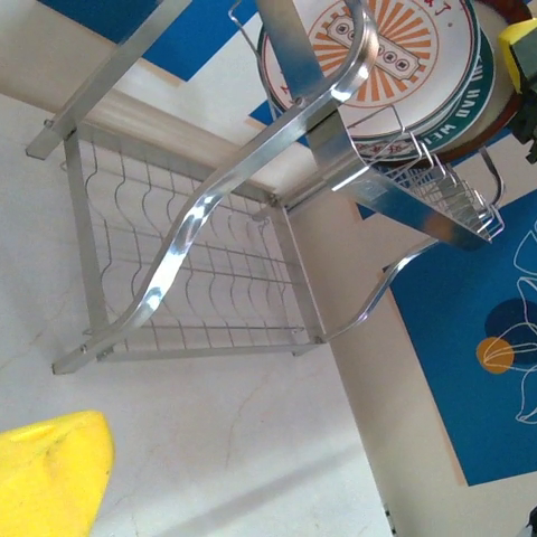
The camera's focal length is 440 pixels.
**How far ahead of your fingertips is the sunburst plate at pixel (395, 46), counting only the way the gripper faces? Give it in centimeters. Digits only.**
33.6

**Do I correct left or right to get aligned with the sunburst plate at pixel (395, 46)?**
right

